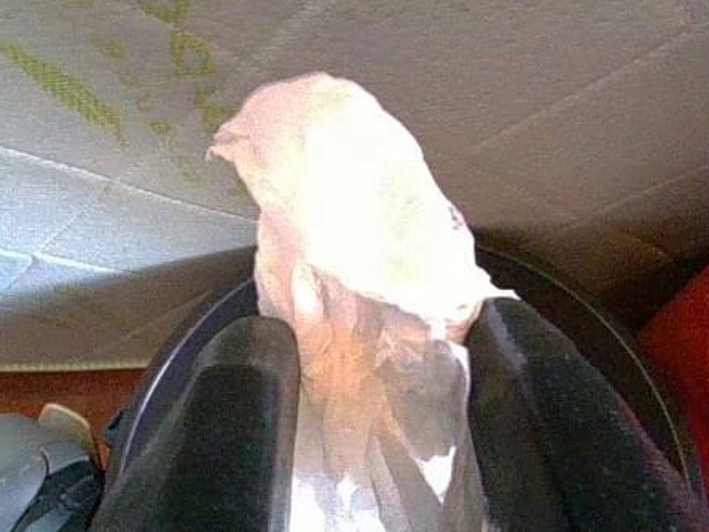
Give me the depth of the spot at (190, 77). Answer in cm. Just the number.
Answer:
20.3
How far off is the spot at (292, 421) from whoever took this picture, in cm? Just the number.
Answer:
7.5
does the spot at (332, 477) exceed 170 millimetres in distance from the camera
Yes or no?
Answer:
No.
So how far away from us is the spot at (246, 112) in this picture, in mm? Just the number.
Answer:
134
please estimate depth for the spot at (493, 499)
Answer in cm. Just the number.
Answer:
8.0
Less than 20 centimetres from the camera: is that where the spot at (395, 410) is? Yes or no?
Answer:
Yes.
